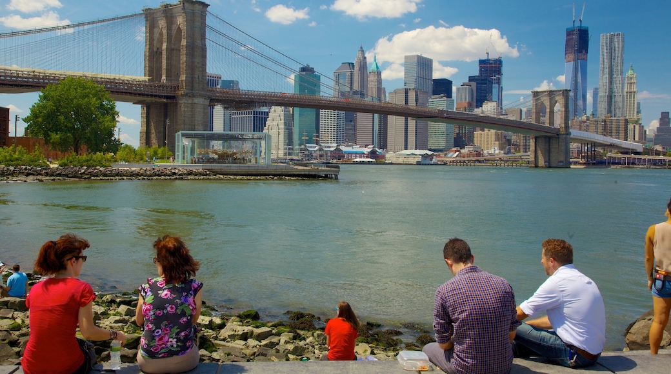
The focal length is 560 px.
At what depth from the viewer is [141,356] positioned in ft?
11.8

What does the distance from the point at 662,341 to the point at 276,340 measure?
155 inches

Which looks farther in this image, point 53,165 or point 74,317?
point 53,165

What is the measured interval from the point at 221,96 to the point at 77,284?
56.8m

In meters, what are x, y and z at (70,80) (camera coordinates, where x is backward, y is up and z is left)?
(-48.09, 9.10, 22.70)

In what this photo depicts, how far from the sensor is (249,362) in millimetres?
3797

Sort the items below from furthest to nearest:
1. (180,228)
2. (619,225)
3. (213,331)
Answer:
(619,225)
(180,228)
(213,331)

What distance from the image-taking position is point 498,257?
13.7 metres

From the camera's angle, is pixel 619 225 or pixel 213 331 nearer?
pixel 213 331

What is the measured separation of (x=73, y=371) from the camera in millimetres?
3424

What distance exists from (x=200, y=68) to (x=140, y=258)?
1883 inches

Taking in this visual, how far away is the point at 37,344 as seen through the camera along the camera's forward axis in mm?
3354

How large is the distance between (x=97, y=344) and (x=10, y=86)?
166 ft

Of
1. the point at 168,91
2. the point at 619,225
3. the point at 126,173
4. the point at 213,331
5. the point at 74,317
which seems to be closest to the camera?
the point at 74,317

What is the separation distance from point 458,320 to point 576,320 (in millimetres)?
999

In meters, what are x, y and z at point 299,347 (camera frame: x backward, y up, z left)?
(-6.05, -1.74, 0.39)

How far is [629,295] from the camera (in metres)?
9.83

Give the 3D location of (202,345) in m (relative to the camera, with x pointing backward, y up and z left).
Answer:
(-5.74, -1.63, 1.36)

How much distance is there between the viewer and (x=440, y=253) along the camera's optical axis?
1400cm

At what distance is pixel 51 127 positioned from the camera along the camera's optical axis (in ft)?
155

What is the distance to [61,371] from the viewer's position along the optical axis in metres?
3.39

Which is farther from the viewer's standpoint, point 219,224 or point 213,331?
point 219,224

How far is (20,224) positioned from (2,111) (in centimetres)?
4541
